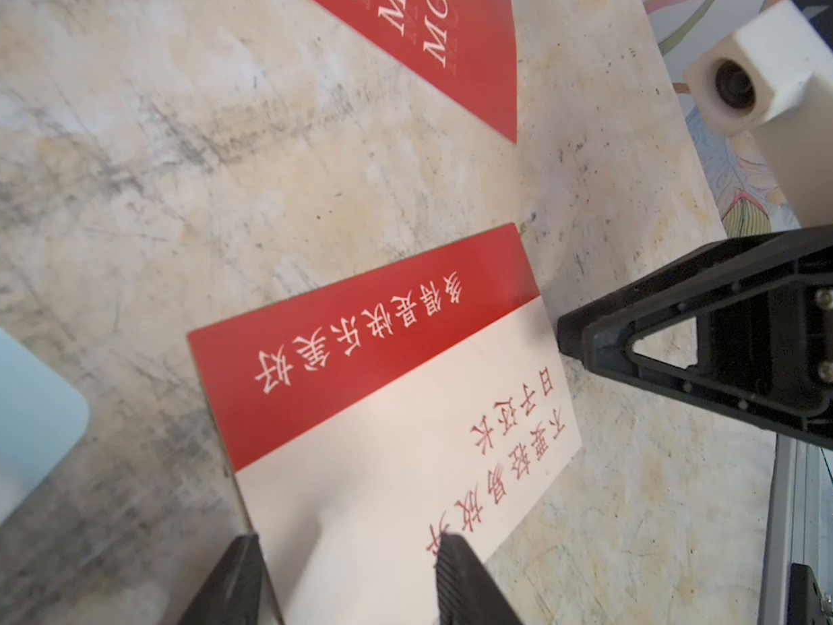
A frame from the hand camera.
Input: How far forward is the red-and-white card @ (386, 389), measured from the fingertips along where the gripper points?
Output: Around 1.8 in.
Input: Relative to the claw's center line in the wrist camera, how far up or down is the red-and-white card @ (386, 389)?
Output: Up by 0.4 in.
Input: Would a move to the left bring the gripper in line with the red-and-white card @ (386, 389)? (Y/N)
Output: N.
